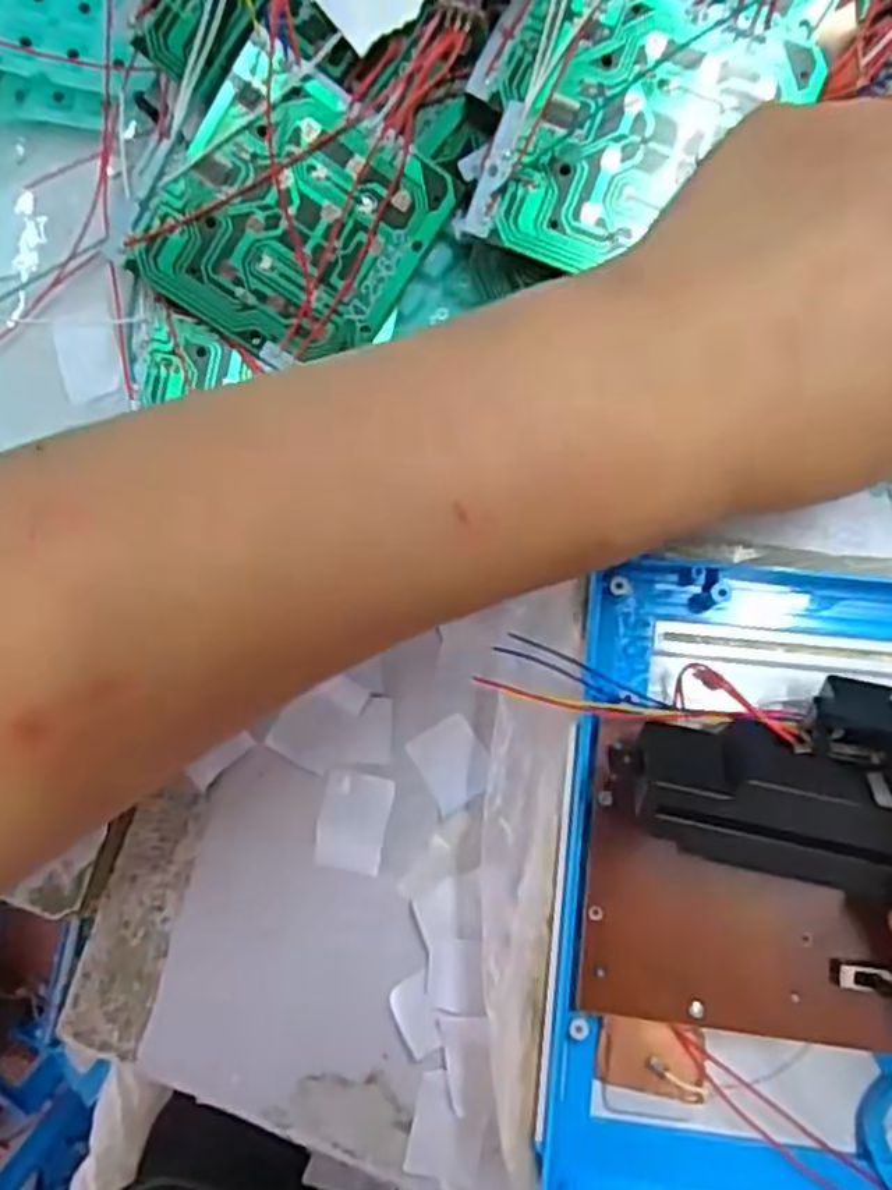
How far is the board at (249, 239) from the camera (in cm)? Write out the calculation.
Endpoints: (342, 92), (188, 316)
Physical span ≈ 7.6 cm
Span in the image = √((342 − 188)² + (316 − 92)²) = 272 px
Focal length ≈ 920 px
Depth = focal length × physical span ÷ span in the image = 920 × 7.6 ÷ 272 = 25.7 cm
